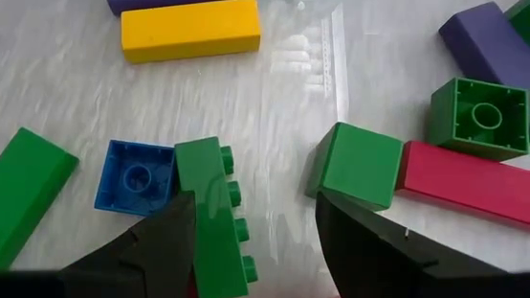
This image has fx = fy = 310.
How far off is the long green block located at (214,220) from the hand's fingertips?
23 millimeters
